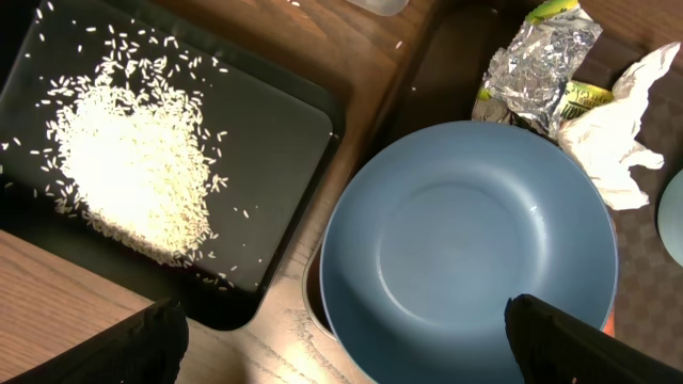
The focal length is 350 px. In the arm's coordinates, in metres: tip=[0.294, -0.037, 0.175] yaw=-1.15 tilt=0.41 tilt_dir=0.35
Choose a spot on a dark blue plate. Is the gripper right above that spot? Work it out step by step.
Dark blue plate: pixel (471, 225)
Where the gripper would land: (336, 233)
Error right in the picture: about 0.108 m
Error up in the picture: about 0.001 m
Picture right, in the arm's axes = (cos(yaw), sin(yaw)) = (cos(-1.15), sin(-1.15)) = (0.408, -0.913)
Picture up, in the arm's axes = (-sin(yaw), cos(yaw)) = (0.913, 0.408)
Move = error right * picture right + error up * picture up = 0.108 * (0.408, -0.913) + 0.001 * (0.913, 0.408) = (0.045, -0.098) m
Target = tip + move = (0.294, -0.037) + (0.045, -0.098) = (0.339, -0.135) m
Length of the move = sqrt(0.045^2 + (-0.098)^2) = 0.108 m
Lined up (within 0.02 m)? 0.108 >= 0.02, so no
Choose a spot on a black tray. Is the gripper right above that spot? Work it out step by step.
Black tray: pixel (279, 113)
Where the gripper would land: (336, 233)
Error right in the picture: about -0.045 m
Error up in the picture: about 0.087 m
Picture right, in the arm's axes = (cos(yaw), sin(yaw)) = (cos(-1.15), sin(-1.15)) = (0.408, -0.913)
Picture up, in the arm's axes = (-sin(yaw), cos(yaw)) = (0.913, 0.408)
Move = error right * picture right + error up * picture up = -0.045 * (0.408, -0.913) + 0.087 * (0.913, 0.408) = (0.061, 0.077) m
Target = tip + move = (0.294, -0.037) + (0.061, 0.077) = (0.355, 0.040) m
Length of the move = sqrt(0.061^2 + 0.077^2) = 0.098 m
Lined up (within 0.02 m)? 0.098 >= 0.02, so no
